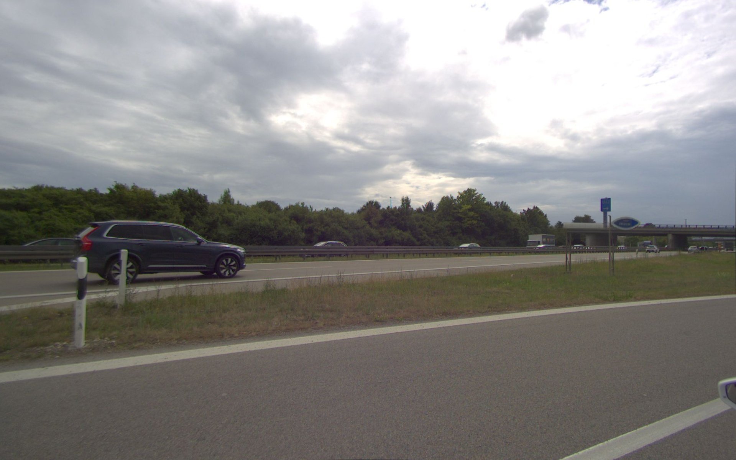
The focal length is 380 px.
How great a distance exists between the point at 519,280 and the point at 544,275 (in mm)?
4323

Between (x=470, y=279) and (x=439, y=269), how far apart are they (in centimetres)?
360

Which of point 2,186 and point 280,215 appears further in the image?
point 280,215

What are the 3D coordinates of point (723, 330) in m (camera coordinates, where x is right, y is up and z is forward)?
(5.71, -1.51, 6.11)

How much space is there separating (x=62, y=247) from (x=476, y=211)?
7071 cm

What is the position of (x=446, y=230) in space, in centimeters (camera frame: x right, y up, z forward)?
(1347, 37, 6722)

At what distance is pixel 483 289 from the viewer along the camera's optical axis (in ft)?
35.3

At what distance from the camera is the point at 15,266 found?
9126mm

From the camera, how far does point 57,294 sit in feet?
26.2

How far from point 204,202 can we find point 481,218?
179 ft

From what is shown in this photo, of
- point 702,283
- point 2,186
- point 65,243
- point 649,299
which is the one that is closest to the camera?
point 649,299

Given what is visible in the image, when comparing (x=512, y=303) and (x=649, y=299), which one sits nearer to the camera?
(x=512, y=303)

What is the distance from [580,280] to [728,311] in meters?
6.07

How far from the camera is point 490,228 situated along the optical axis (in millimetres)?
78894

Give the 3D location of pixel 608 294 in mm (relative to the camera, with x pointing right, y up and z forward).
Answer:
(5761, -1430, 9137)

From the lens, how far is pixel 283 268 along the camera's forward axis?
51.4 feet

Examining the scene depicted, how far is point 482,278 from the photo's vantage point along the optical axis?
13.2 m

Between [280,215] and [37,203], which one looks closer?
[37,203]

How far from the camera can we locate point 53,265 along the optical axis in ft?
31.4

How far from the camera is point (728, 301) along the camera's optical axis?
8755mm

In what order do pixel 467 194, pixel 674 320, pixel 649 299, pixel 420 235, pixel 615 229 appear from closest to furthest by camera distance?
pixel 674 320 < pixel 649 299 < pixel 615 229 < pixel 420 235 < pixel 467 194

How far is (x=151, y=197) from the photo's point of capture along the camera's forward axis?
39.6 metres

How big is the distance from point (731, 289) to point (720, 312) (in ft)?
14.1
